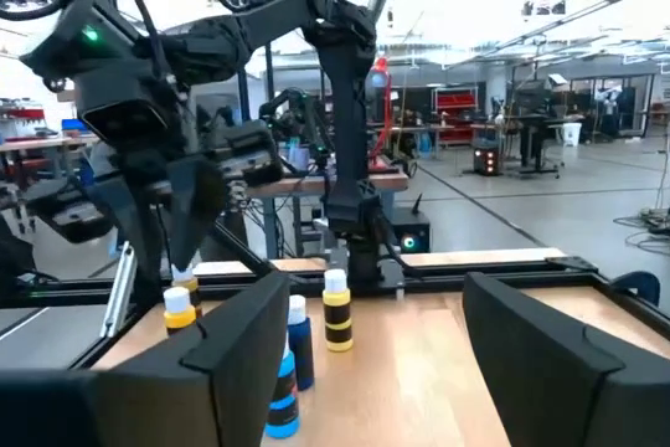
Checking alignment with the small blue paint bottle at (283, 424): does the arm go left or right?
left
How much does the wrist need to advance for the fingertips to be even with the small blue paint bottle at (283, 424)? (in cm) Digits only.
18.0
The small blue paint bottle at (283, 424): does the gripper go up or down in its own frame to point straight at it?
down
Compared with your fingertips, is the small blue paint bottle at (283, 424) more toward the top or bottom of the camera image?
bottom
